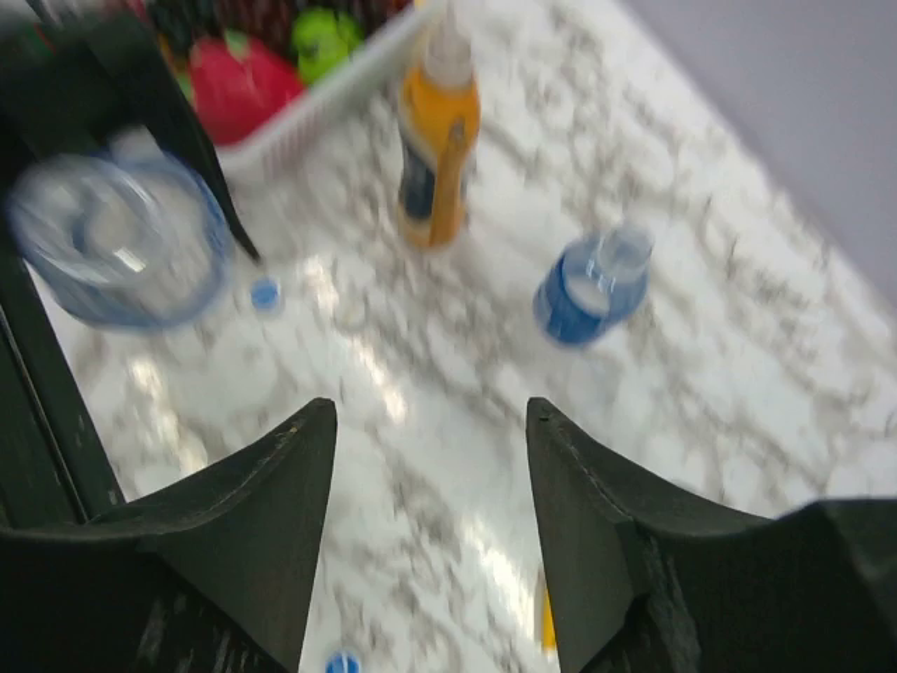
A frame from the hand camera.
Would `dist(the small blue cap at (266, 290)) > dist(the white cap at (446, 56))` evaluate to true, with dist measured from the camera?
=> Yes
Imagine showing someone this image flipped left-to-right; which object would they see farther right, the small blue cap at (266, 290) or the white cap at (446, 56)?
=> The small blue cap
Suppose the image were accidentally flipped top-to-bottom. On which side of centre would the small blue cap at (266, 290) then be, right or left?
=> Left
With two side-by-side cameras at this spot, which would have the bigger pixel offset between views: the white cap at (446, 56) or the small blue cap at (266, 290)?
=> The white cap
